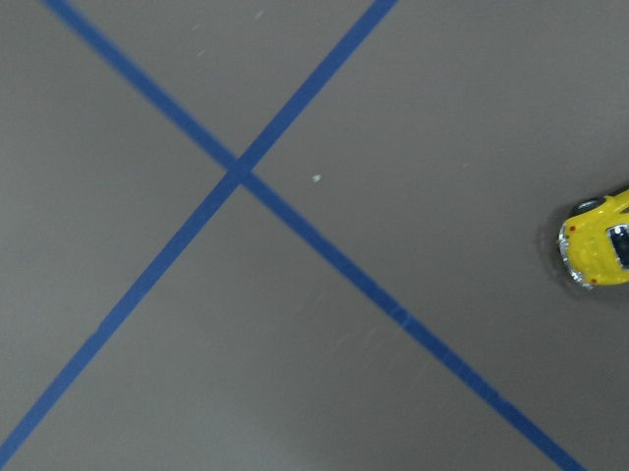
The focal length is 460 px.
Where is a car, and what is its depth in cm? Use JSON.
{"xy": [593, 240], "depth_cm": 26.1}
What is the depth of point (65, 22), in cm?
26.3
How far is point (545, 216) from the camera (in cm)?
26.7
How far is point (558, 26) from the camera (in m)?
0.252
